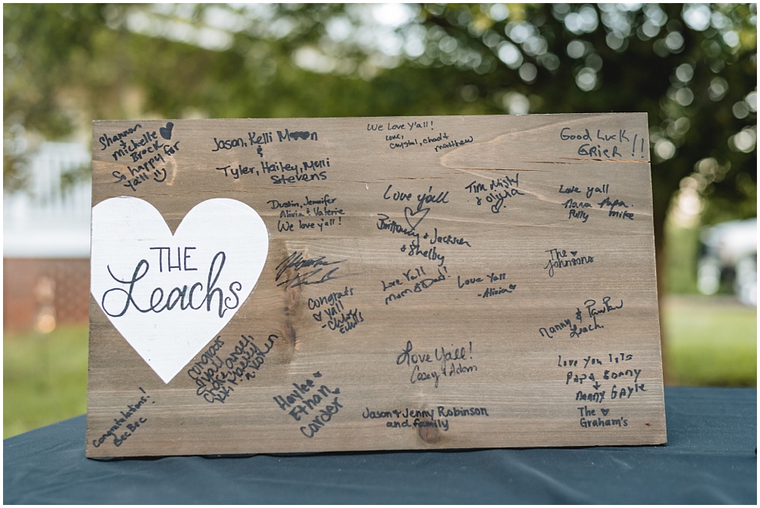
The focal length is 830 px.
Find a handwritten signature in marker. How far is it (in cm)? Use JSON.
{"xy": [305, 276], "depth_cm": 129.1}
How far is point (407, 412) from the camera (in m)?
1.279
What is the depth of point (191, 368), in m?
1.275
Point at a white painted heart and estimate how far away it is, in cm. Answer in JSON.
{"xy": [174, 274], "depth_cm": 128.5}
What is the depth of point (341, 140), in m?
1.308
